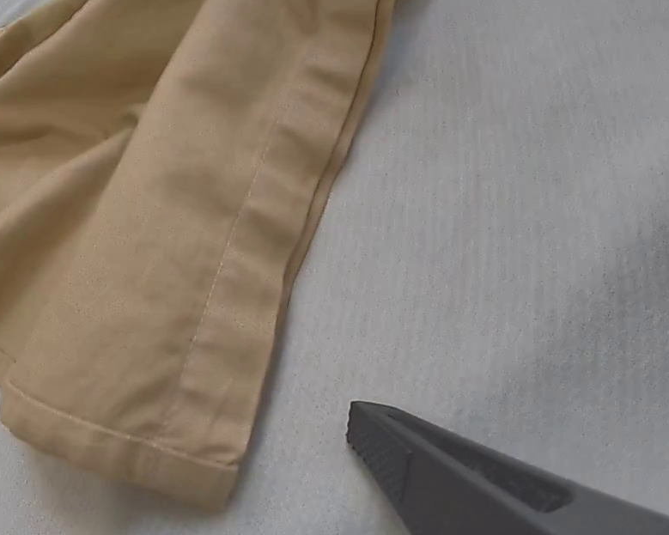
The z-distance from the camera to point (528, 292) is 0.110 m.
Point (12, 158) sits 0.228 m from the camera.
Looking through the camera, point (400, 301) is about 0.120 m away.
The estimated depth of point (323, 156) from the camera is 0.142 m.
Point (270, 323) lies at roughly 0.121 m from the camera.
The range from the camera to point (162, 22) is 0.167 m.
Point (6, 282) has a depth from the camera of 0.159 m.
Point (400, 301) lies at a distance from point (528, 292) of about 0.031 m.
